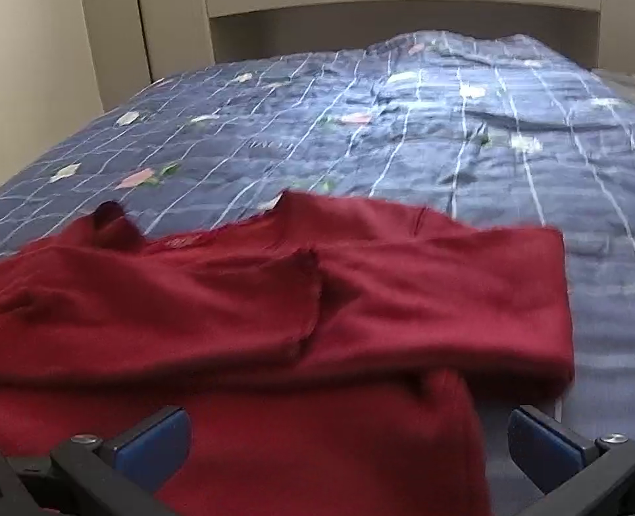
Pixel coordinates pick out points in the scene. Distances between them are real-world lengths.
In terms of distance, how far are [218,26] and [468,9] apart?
3.002 ft

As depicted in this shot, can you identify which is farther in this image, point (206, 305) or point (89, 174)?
point (89, 174)

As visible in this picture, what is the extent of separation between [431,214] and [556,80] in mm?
560

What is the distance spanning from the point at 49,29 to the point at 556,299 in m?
1.929

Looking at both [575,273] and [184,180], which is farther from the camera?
[184,180]

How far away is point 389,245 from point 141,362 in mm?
166

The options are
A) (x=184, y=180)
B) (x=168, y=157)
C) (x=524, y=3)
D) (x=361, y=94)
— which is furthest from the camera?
(x=524, y=3)

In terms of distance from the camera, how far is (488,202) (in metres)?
0.381

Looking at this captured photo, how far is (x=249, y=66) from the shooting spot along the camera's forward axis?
112.9 cm

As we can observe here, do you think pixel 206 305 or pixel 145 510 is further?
pixel 206 305

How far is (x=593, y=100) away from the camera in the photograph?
2.007 ft

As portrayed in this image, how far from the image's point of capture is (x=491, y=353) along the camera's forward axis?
19.2 cm

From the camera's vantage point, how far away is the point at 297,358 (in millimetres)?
226

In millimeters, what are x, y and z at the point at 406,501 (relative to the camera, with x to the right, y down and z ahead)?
(33, 90, 165)

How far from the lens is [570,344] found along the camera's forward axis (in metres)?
0.200

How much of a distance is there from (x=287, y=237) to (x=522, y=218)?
0.180 m

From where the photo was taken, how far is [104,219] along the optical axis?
406 mm

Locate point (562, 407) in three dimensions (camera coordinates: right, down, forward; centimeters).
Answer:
(11.4, 6.8, 20.1)

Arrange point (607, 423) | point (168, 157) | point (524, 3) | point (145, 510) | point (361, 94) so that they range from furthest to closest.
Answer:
point (524, 3) > point (361, 94) > point (168, 157) > point (607, 423) > point (145, 510)

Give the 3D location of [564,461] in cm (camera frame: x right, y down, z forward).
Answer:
(5.4, 4.4, 9.2)

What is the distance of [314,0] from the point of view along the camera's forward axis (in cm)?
153.3

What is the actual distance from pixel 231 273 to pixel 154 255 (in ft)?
0.397

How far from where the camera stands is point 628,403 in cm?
19.5
